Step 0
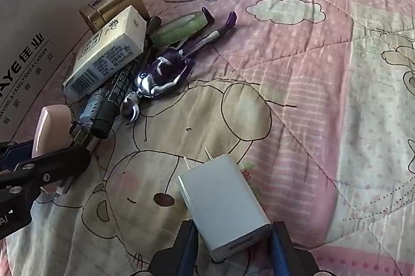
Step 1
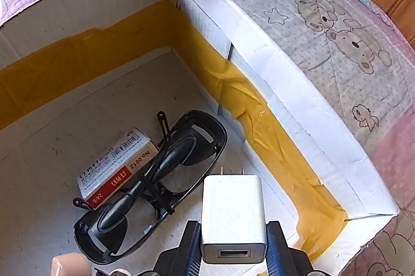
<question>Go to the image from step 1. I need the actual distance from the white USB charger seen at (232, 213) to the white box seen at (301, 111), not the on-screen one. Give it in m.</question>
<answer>0.060 m</answer>
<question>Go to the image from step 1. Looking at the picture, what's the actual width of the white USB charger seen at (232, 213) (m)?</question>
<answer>0.029 m</answer>
